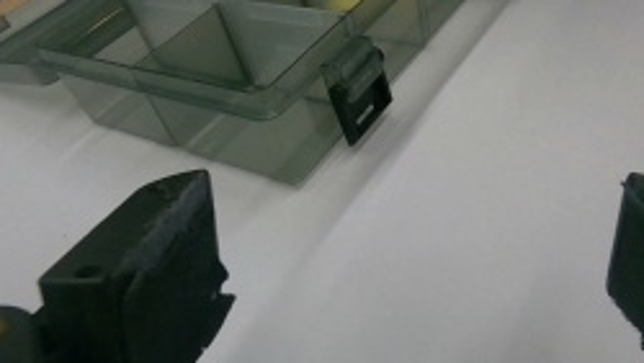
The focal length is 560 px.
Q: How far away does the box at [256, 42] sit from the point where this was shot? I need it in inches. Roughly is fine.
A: around 9 in
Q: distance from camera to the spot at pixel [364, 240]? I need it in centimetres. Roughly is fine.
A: around 18 cm
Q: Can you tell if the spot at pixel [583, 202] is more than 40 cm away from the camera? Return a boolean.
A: false
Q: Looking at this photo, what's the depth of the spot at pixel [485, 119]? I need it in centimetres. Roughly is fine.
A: around 21 cm
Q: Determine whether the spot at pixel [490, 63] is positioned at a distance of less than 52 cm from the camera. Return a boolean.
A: true
